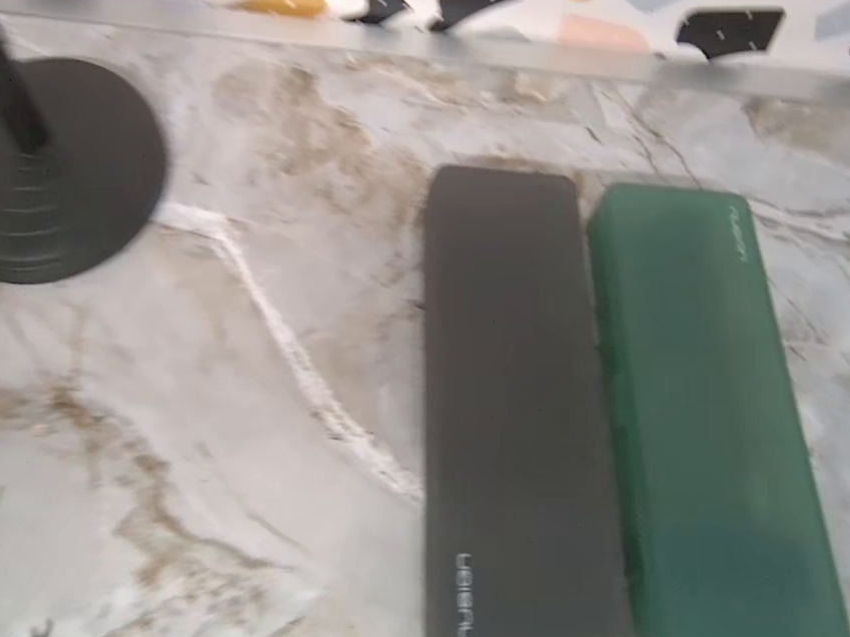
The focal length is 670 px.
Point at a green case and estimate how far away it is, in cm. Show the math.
Position in the image: (728, 547)
Edges: (617, 471), (801, 428)
Size in the image = sqrt((801 - 617)^2 + (471 - 428)^2) = 189 px
Actual size: about 7.5 cm
Distance = focal length * actual size / size in the image = 670 * 7.5 / 189 = 26.6 cm
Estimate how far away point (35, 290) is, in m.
0.30
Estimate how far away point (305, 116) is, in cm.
35.0
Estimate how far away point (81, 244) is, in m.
0.30
